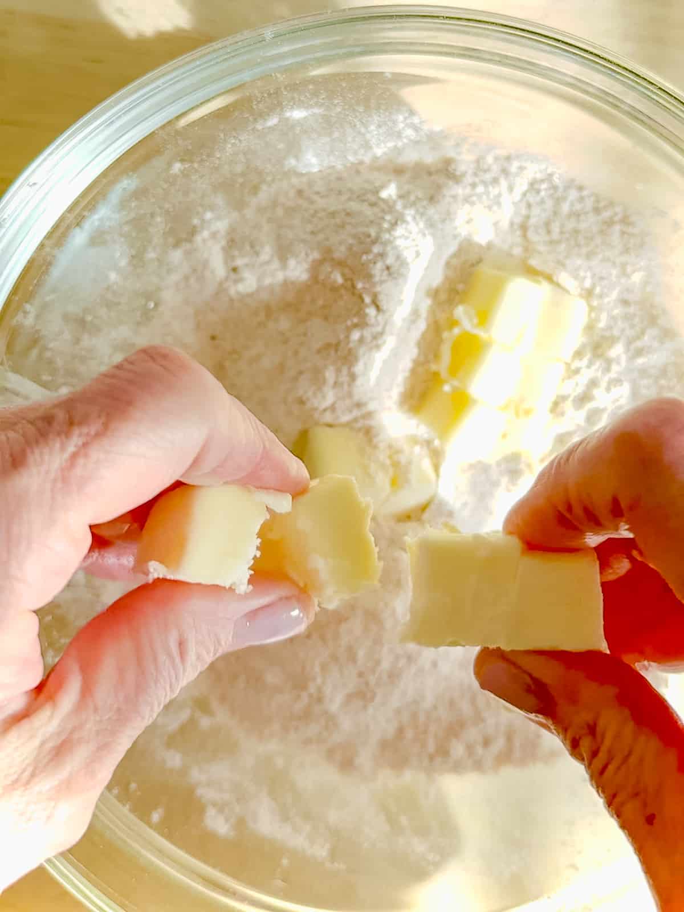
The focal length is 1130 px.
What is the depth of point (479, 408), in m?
0.308
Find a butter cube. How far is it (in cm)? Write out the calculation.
Location: (501, 594)
Endpoints: (412, 583), (602, 609)
Span in pixels = √((602 - 412)² + (609 - 583)²) = 192 px
Physical span ≈ 4.1 cm
Distance = focal length × physical span / span in pixels = 1130 × 4.1 / 192 = 24.1 cm
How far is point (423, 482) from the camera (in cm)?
31.0
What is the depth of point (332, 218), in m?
0.307
